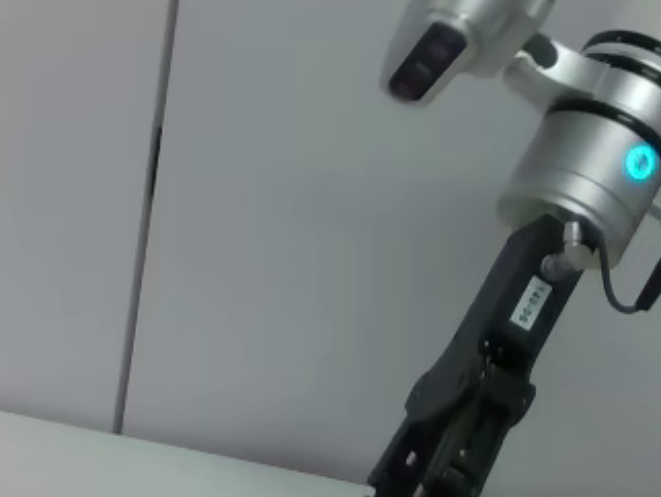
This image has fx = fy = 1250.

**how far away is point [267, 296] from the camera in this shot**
80.4 cm

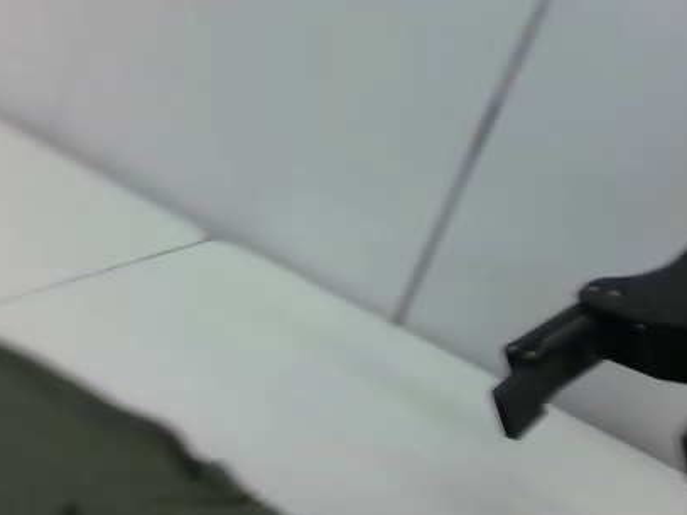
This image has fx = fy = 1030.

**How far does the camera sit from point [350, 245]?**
89.7 cm

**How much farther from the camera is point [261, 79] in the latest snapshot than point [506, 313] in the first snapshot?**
39.6 cm

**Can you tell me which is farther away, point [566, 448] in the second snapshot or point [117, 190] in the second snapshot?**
point [117, 190] in the second snapshot

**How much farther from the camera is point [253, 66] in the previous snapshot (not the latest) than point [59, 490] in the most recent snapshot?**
30.0 cm

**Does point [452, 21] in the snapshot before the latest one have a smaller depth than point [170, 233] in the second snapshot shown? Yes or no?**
yes

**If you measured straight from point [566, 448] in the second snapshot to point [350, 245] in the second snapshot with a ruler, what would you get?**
24.8 cm

